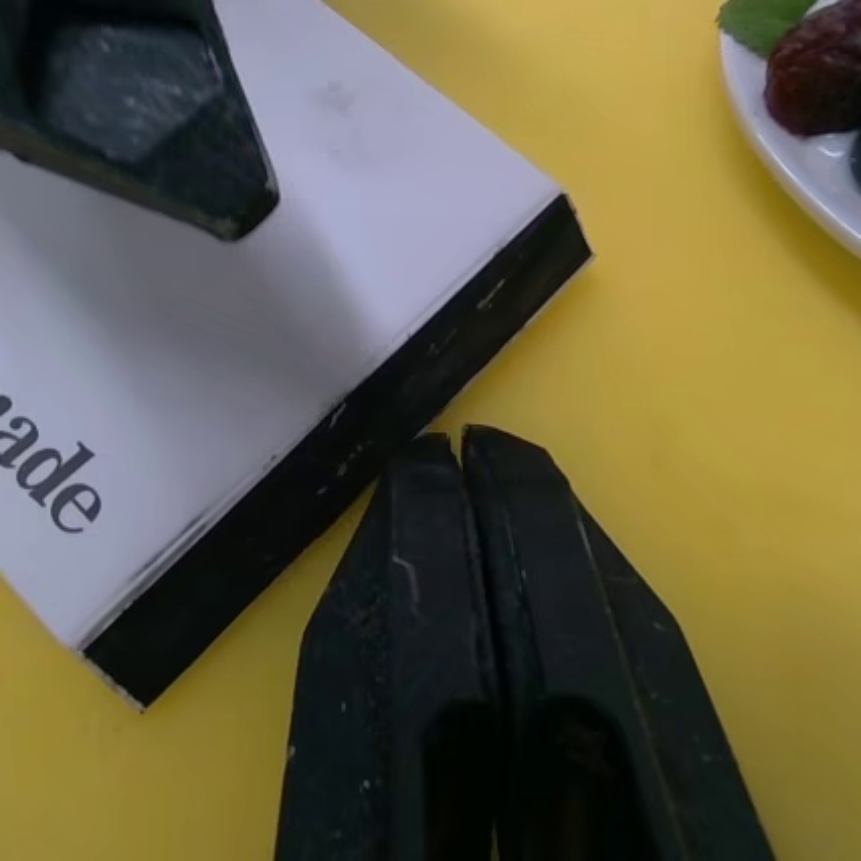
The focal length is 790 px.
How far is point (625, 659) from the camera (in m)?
0.06
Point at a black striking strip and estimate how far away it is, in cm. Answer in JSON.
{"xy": [152, 643], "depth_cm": 8.4}
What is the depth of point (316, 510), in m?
0.10
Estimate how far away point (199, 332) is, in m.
0.10
